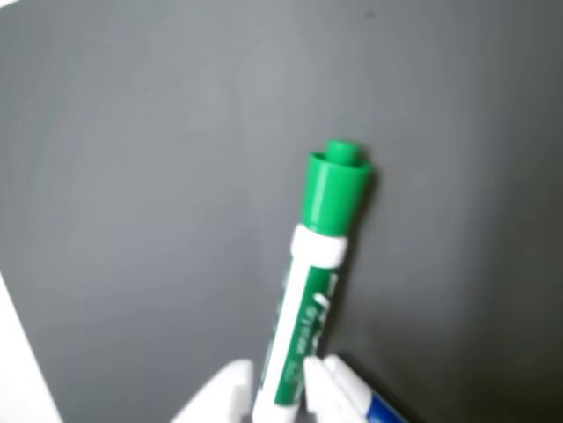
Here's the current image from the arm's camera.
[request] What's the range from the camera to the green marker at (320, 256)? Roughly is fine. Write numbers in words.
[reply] Ten centimetres.
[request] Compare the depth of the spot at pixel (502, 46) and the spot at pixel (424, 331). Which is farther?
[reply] The spot at pixel (424, 331).
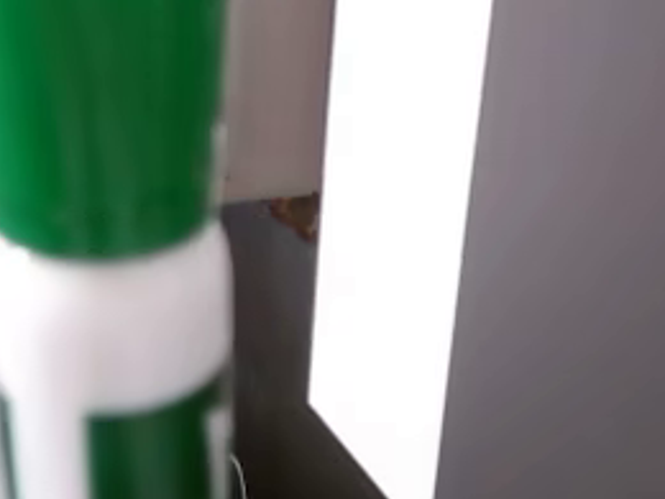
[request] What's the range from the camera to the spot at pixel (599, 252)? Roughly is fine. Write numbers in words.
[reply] Thirty-one centimetres.
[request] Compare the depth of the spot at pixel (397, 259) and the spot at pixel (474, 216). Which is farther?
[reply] The spot at pixel (397, 259).
